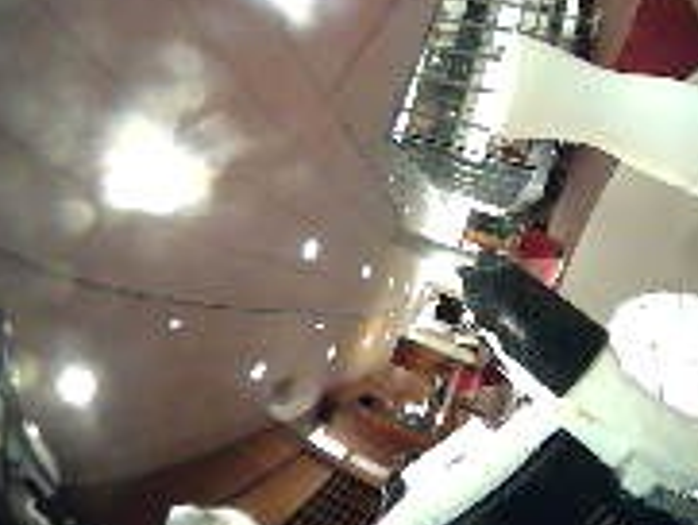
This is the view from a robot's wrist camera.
Which of the two, point (360, 17) or point (214, 125), is further from the camera? Answer in a sentence.
The more distant is point (360, 17).
please estimate depth for point (295, 279)
Give it in metres. Tell me briefly.
Maybe 3.87 m.
Compute the depth of point (322, 202) in camera coordinates. Give it in metres. Tell me briefly.
Roughly 3.68 m from the viewpoint.
Tell me the distance from the viewpoint to point (588, 229). Give it in metres. Answer in a sentence.
Its depth is about 0.54 m.
In this picture, how far from the camera is point (368, 337) in metres? Tell me briefly.
Close to 6.51 m.
What's the distance from my viewpoint to point (352, 137) in metres? Answer in a sentence.
The depth is 3.60 m.
Estimate, in the real 3D scene, the distance from point (322, 202) to point (588, 229). Give it in metres. Tell me briefly.
Roughly 3.34 m in a straight line.
